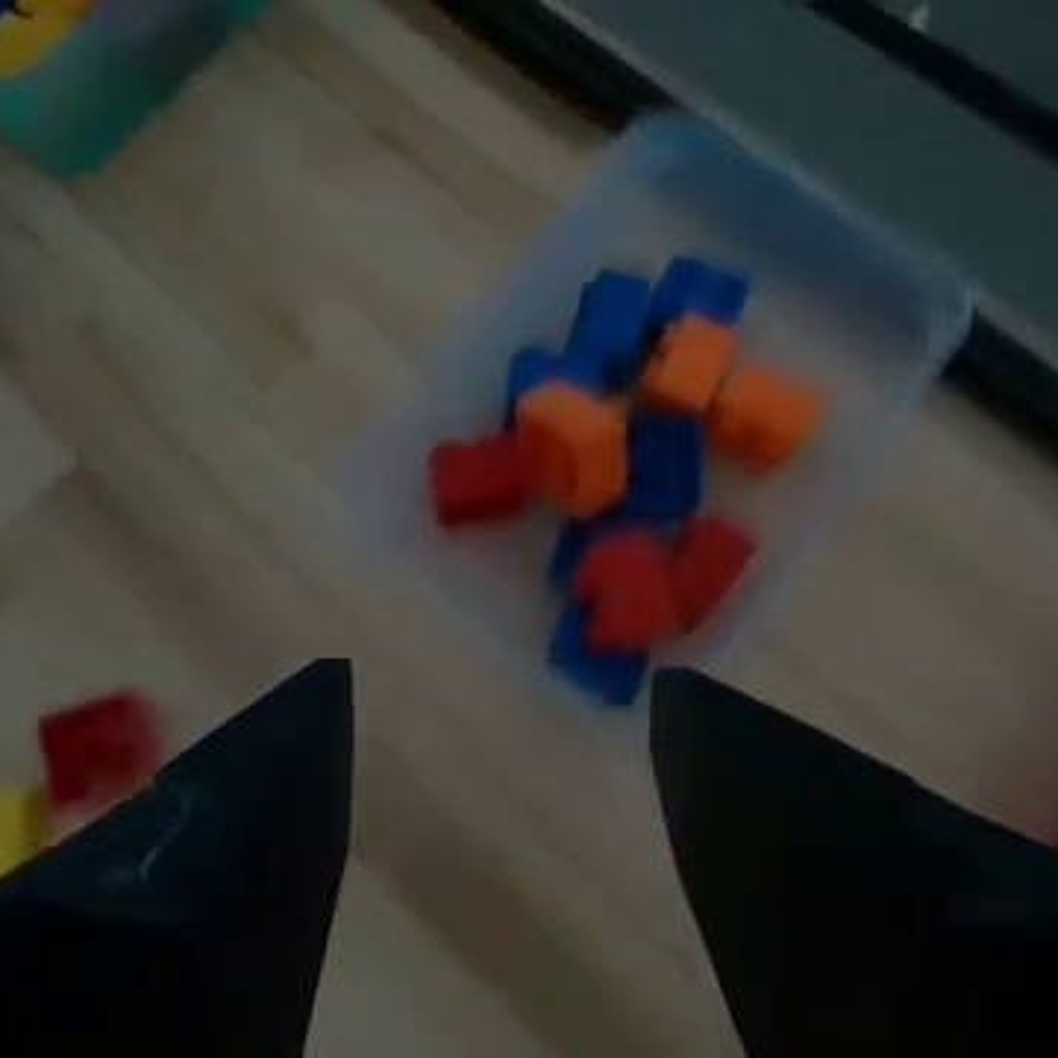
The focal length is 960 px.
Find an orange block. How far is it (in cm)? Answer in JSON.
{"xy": [568, 421], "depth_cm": 31.0}
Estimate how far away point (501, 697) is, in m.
0.330
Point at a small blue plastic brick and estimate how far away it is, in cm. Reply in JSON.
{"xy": [697, 289], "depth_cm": 35.0}
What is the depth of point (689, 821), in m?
0.094
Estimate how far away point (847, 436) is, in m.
0.353
